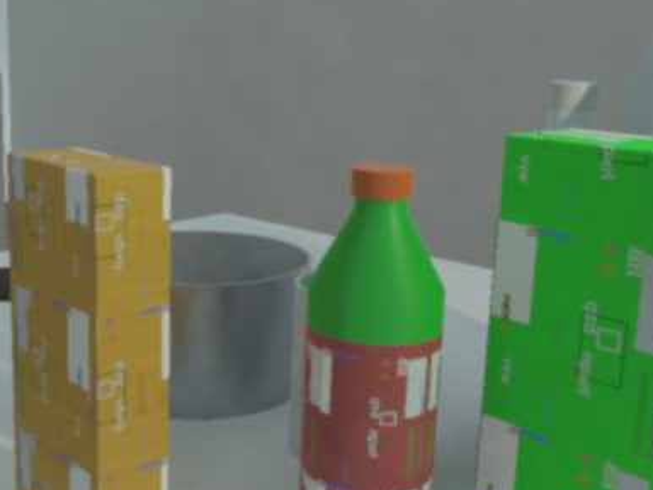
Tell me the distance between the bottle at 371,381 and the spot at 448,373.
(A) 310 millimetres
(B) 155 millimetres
A
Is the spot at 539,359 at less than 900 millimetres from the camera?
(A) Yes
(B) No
A
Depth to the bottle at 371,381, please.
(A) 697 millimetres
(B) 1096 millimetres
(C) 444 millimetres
C
